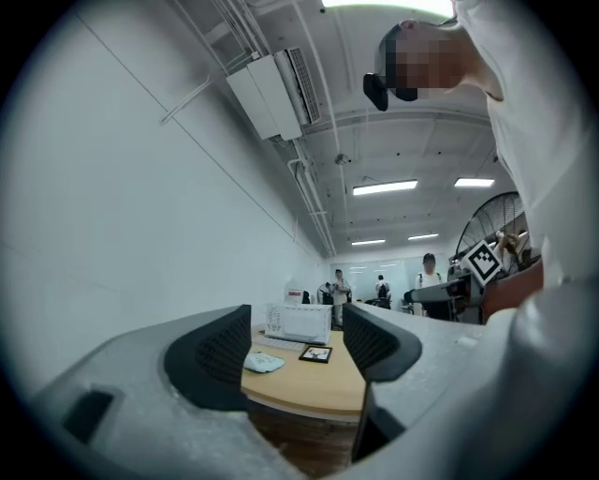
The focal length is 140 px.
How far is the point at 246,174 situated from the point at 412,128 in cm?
301.5

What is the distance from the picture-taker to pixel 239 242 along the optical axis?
1.37m

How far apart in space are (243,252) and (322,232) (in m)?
2.75

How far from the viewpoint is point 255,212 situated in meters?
1.69

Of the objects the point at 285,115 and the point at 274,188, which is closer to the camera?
the point at 285,115

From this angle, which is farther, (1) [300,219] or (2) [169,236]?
(1) [300,219]

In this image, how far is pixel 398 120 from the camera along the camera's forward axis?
1.55 m

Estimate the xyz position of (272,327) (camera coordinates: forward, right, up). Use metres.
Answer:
(0.939, -0.198, -0.675)

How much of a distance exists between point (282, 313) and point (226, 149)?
161.6 cm

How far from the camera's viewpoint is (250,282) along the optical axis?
1.47 m

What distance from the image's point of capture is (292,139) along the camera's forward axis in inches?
64.04

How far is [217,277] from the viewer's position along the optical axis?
1.06m

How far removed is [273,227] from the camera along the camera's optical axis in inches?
83.78

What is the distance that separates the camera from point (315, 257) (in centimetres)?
475.6

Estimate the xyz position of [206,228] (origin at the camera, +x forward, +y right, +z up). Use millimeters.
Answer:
(1006, -742, 72)

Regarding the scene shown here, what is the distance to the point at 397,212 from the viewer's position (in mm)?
4417

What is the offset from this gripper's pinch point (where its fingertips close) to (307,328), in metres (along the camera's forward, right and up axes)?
(0.742, 0.046, -0.562)

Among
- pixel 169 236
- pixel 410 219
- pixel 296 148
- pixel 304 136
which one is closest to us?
pixel 169 236

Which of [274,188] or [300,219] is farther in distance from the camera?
[300,219]

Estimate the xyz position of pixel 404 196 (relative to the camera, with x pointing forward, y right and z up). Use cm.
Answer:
(360.5, 318.9, 124.0)

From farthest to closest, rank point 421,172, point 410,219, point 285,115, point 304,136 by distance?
point 410,219, point 421,172, point 304,136, point 285,115

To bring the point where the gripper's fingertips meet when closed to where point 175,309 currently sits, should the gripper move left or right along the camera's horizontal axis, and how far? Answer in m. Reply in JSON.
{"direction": "left", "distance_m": 0.805}

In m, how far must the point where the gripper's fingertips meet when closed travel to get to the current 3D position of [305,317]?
0.92

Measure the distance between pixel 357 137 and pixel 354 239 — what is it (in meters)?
4.38

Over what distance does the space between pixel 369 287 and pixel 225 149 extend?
583.0cm

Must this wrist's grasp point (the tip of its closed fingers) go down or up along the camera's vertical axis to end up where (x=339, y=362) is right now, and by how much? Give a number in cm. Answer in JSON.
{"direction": "down", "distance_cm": 58.5}

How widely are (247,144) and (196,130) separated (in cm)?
80.2
